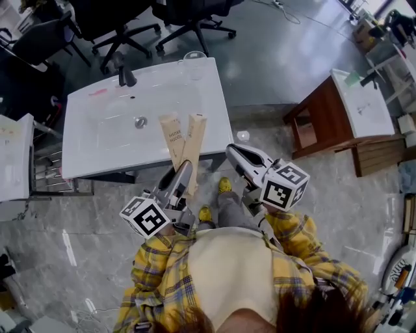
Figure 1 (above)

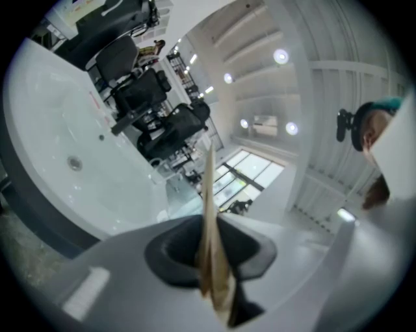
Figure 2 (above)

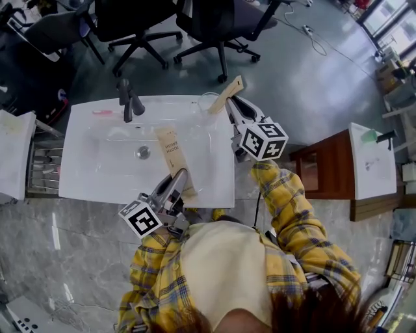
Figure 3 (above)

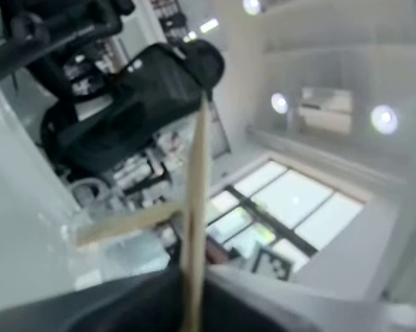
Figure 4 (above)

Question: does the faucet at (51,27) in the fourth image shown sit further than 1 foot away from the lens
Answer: Nope.

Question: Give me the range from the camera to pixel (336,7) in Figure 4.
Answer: Depth: 12.0 feet.

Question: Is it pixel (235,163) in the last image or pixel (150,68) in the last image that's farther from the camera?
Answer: Pixel (235,163) in the last image is the more distant one.

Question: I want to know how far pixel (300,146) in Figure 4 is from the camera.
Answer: 18.4 feet, roughly.

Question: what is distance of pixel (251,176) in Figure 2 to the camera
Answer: About 15.6 feet.

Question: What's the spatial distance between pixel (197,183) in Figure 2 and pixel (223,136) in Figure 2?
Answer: Somewhere around 12.4 feet.

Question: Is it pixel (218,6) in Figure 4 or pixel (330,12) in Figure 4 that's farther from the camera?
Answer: Probably pixel (218,6) in Figure 4.

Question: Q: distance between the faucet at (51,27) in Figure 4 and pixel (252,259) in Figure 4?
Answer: Close to 1.2 feet.

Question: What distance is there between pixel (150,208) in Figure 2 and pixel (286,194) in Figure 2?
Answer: It's about 13.9 feet.

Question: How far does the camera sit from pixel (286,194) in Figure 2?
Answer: Its depth is about 9.9 feet.

